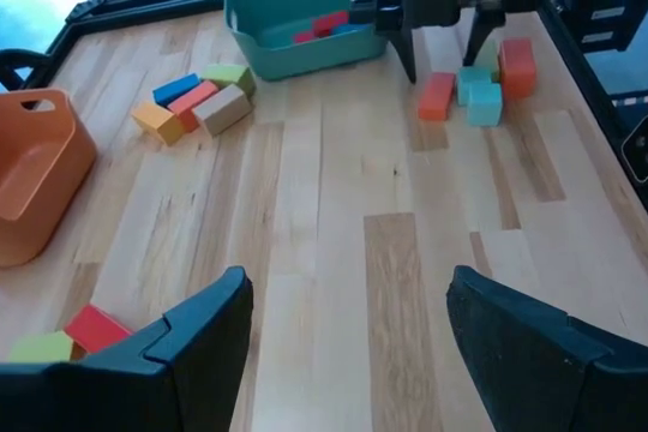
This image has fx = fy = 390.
To get the tool pointing straight at the tan block at [226, 108], which way do I go and by how much in cm?
=> Left by 11.5 centimetres; up by 2.1 centimetres
Q: lateral offset of the blue cube at [473, 73] from the end effector's fingertips. (in cm)
=> Right by 15.9 centimetres
What's the along-axis gap between the gripper tips and the blue cube at [473, 73] in cm?
=> 34.4 centimetres
If we only count the gripper's forward direction, how far is the tan block at [226, 108] from the fingertips in cm?
=> 38.0 centimetres
